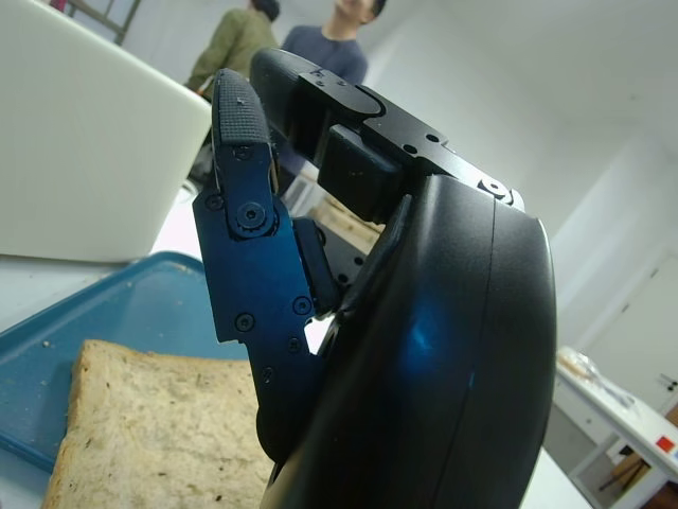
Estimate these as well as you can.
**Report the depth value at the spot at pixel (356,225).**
about 140.5 in

